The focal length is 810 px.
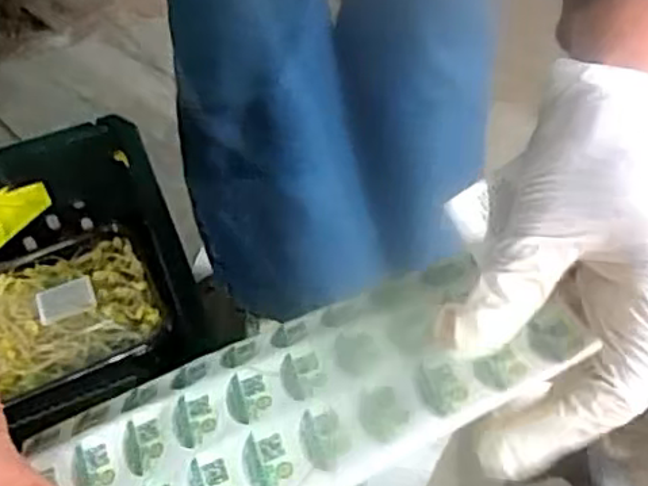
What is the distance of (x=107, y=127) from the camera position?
1.875 feet

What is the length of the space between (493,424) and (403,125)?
0.40 metres

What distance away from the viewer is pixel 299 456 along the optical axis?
0.890ft

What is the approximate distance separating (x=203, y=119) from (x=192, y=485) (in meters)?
0.41

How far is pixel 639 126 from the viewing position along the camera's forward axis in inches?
10.71

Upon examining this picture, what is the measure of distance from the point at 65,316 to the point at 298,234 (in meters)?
0.19

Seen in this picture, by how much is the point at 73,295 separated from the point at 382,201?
0.843 feet

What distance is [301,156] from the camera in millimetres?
617

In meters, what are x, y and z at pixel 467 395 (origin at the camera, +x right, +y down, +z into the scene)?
(0.047, 0.050, 0.269)

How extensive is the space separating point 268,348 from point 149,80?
1138mm

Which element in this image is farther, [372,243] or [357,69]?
[372,243]

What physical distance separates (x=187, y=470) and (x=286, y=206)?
0.39 metres

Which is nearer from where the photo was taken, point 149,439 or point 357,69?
point 149,439

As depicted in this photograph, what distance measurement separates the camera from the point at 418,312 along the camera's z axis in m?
0.30

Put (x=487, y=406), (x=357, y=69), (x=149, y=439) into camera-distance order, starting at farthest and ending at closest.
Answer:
1. (x=357, y=69)
2. (x=149, y=439)
3. (x=487, y=406)

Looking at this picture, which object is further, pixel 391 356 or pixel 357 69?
pixel 357 69

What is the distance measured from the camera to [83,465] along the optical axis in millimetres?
296

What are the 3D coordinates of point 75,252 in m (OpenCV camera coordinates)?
(-0.196, 0.007, 0.636)

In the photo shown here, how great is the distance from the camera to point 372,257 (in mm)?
690

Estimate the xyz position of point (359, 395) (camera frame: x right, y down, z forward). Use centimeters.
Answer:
(1.2, 5.2, 27.8)

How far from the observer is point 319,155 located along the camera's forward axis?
0.62 metres

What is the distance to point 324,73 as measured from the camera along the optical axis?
591 mm

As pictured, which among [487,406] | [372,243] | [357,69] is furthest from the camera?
[372,243]
